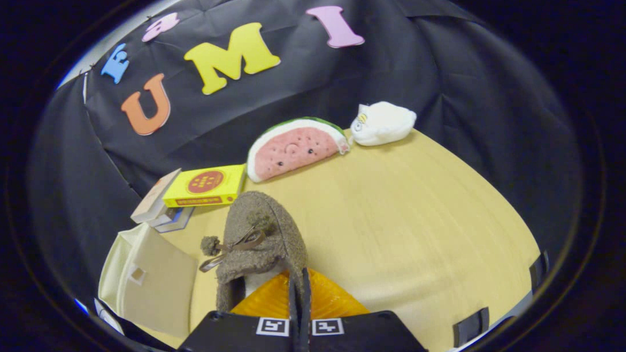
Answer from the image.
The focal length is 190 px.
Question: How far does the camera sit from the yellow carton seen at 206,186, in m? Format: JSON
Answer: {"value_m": 0.494}

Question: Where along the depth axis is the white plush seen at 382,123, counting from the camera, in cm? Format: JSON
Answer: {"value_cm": 46.9}

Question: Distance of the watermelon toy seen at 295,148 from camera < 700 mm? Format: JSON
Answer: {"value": true}

